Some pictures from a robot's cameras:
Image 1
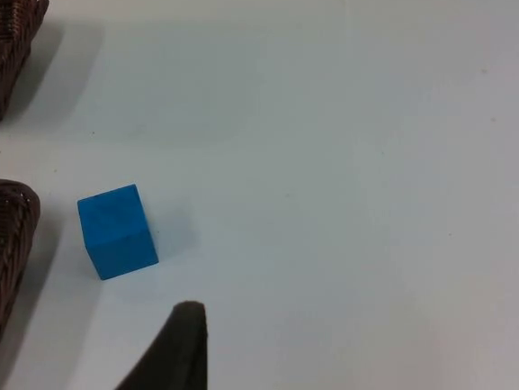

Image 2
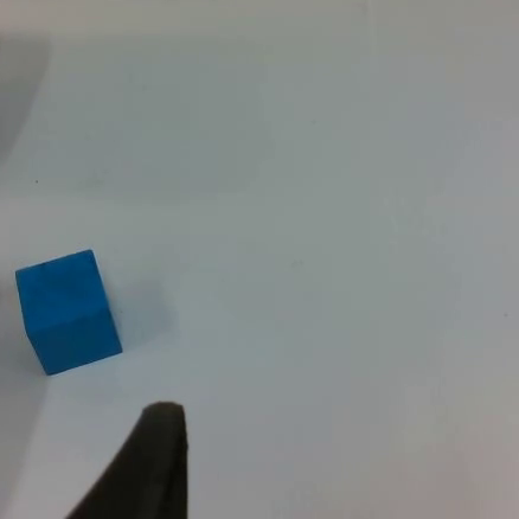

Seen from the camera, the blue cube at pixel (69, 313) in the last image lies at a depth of 0.42 m.
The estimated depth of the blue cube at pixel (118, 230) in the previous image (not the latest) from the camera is 0.42 m.
